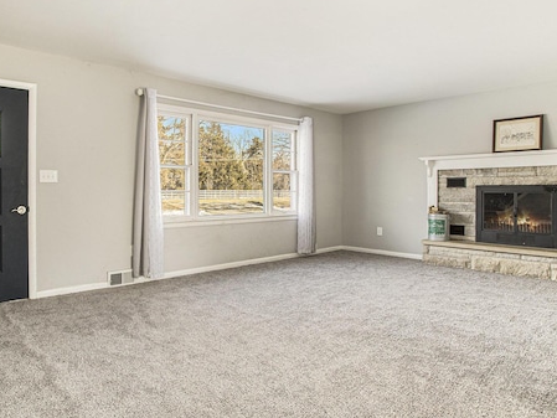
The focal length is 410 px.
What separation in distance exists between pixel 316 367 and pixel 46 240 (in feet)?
9.72

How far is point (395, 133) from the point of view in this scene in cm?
674

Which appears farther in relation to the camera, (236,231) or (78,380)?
(236,231)

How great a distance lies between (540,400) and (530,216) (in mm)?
3930

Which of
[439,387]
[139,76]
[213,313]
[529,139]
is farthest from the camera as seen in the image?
[529,139]

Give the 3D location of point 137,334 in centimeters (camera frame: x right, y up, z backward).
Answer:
(-105, -92, -299)

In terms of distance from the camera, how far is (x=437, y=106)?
20.7 ft

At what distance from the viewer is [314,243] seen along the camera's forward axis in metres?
6.67

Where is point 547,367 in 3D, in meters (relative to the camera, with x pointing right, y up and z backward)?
(1.60, -0.95, -2.69)

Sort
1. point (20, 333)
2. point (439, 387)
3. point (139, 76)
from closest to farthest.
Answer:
point (439, 387) < point (20, 333) < point (139, 76)

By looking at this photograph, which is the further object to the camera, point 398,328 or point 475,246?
point 475,246

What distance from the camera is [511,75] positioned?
507 centimetres

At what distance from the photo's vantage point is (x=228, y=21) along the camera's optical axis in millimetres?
3240

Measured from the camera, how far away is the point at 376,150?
6.96m

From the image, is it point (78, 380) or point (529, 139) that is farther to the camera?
point (529, 139)

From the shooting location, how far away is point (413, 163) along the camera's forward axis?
21.6 ft

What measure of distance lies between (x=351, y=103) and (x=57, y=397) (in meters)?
5.61

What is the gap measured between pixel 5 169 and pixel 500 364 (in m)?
4.25

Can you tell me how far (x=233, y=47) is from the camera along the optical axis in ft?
12.6

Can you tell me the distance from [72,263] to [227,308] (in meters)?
1.75

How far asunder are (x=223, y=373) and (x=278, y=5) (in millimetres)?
2544

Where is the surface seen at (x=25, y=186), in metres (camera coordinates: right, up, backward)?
(-2.46, 0.22, -3.78)

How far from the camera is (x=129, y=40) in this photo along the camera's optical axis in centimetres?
356
